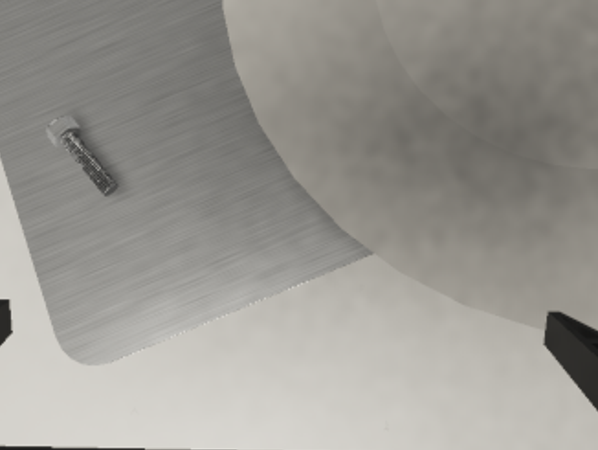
### Is the camera more than 17 inches away from the plate seen at (571, 21)? Write 1 for yes and 0 for no.
0

### Is the camera more than 10 inches away from the surface at (0, 436)? Write 1 for yes and 0 for no.
0

### Is the camera more than 10 inches away from the bolt seen at (79, 153)? Write 1 for yes and 0 for no.
0

### Is the camera more than 20 inches away from the surface at (307, 230)? Write 1 for yes and 0 for no.
0

### Is the camera more than 4 inches away from the surface at (158, 127)? Write 1 for yes and 0 for no.
1

### Is the camera more than 4.5 inches away from the surface at (373, 283)? Write 1 for yes and 0 for no.
1

### please estimate depth for the surface at (323, 144)
Report lengths in inches. Use a full sentence.
The camera is separated from the surface at (323, 144) by 7.5 inches.

